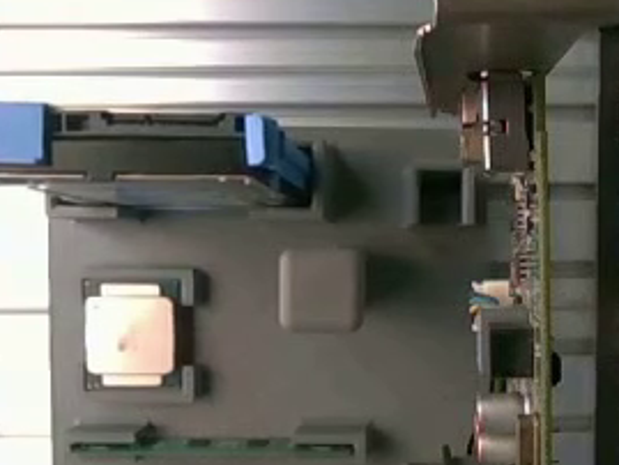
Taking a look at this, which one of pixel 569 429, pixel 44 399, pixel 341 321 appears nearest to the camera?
pixel 341 321

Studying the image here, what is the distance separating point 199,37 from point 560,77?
181 millimetres

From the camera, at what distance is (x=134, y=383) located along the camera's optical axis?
1.475 feet

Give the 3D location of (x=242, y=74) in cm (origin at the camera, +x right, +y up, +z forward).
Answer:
(-3.2, 7.8, 46.9)

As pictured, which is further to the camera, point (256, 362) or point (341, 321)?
point (256, 362)

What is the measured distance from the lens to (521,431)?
0.468 ft

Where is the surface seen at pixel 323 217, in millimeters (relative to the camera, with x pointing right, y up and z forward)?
(7, 6, 421)

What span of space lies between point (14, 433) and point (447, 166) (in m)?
0.26

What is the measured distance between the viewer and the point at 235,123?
313 mm

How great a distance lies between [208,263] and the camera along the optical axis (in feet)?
1.51

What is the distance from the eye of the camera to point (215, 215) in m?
0.46

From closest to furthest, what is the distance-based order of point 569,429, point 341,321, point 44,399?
1. point 341,321
2. point 569,429
3. point 44,399

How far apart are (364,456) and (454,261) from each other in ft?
0.35

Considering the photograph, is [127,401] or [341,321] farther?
[127,401]

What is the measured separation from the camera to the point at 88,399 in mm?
459

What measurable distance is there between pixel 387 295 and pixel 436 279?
0.083 ft

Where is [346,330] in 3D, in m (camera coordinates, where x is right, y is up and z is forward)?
(0.013, -0.034, 0.316)

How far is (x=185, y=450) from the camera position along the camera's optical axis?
444mm

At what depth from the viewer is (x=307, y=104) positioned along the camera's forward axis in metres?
0.47

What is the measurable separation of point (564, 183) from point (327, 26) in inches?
5.58

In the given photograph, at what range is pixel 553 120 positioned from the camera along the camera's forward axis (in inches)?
17.69

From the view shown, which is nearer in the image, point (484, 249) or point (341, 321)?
point (341, 321)

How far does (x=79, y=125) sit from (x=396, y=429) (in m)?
0.22
